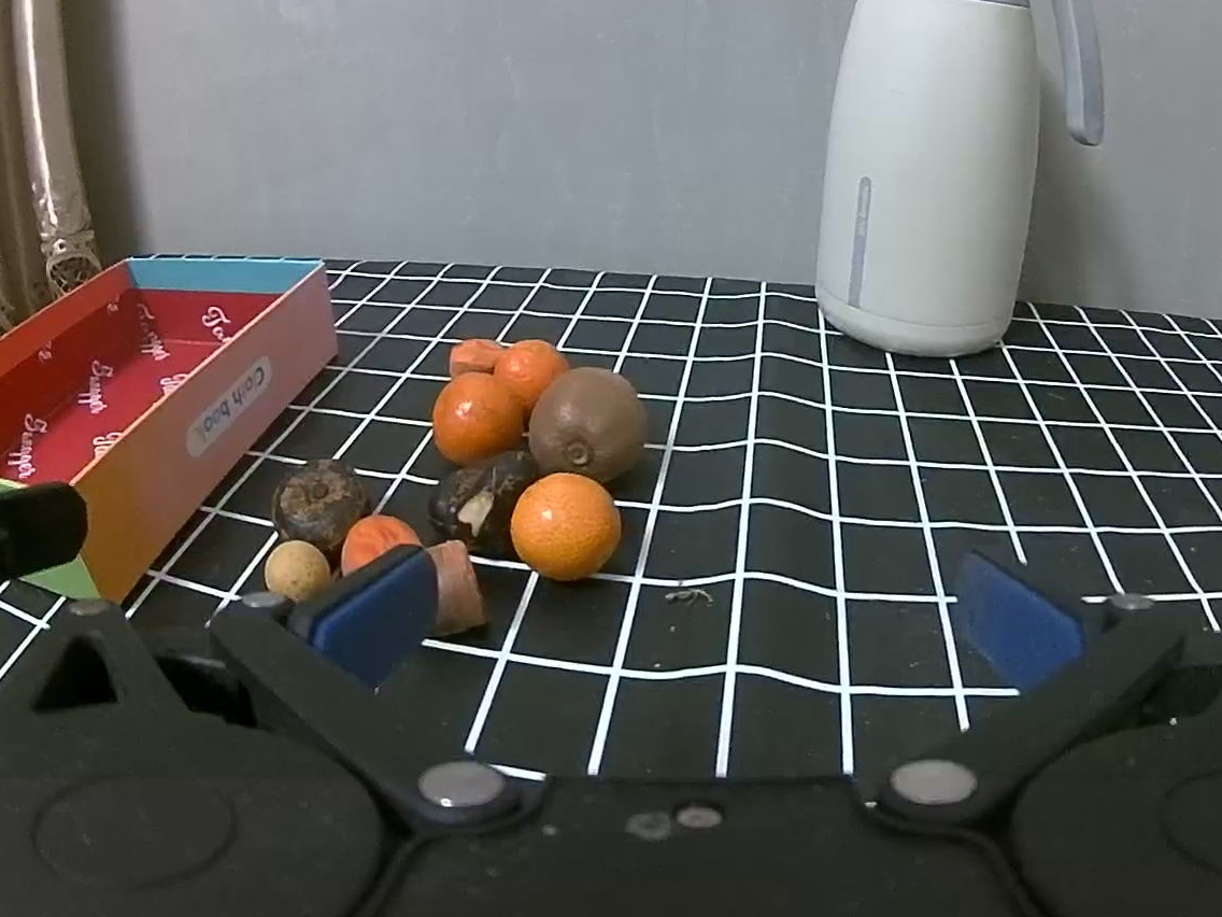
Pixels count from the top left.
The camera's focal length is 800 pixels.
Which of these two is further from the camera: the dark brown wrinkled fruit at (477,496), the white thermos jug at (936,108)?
white thermos jug
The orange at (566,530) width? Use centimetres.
4
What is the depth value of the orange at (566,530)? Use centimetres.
28
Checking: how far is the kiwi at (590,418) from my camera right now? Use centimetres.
33
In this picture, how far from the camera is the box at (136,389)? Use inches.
16
